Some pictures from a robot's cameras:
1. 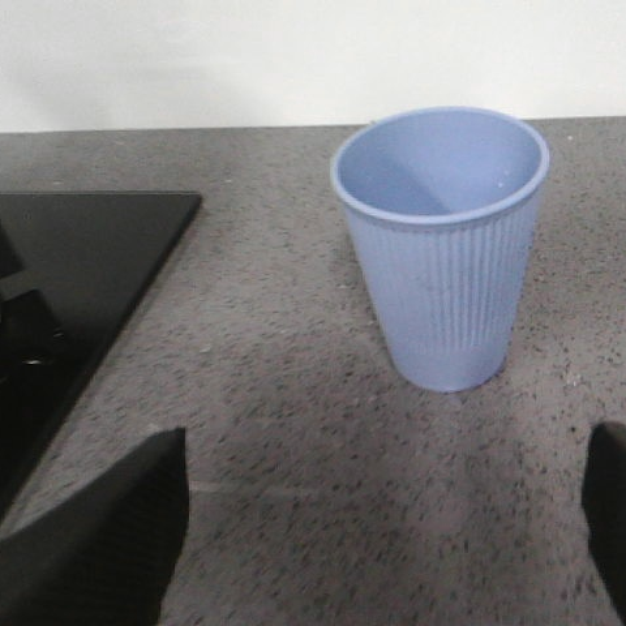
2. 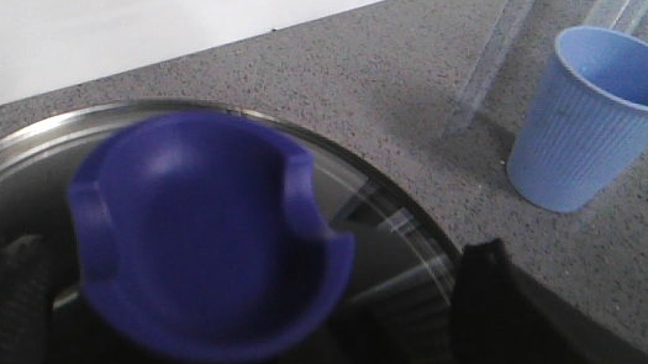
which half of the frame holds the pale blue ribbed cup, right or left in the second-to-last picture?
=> right
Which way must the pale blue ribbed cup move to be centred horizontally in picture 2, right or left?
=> left
